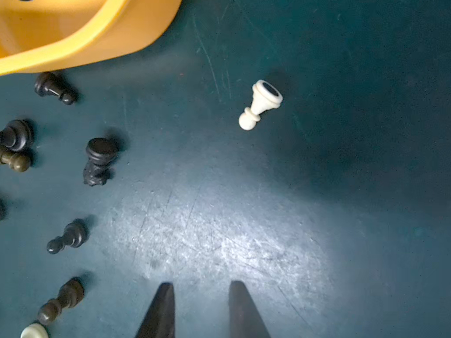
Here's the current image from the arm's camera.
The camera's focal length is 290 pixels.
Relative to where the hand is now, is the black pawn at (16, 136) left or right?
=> left
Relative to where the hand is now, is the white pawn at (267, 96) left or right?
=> right
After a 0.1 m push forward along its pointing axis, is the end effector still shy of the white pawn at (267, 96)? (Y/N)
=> N
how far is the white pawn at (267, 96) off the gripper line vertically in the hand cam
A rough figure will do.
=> 0.04 m up
